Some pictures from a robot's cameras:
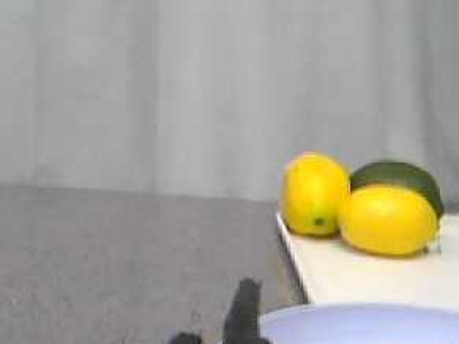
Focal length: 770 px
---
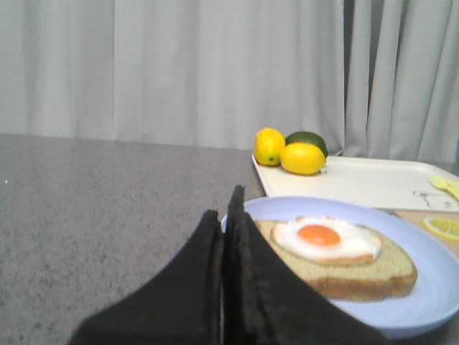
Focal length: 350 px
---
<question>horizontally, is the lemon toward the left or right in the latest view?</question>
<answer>right</answer>
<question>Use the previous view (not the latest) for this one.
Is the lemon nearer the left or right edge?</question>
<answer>right</answer>
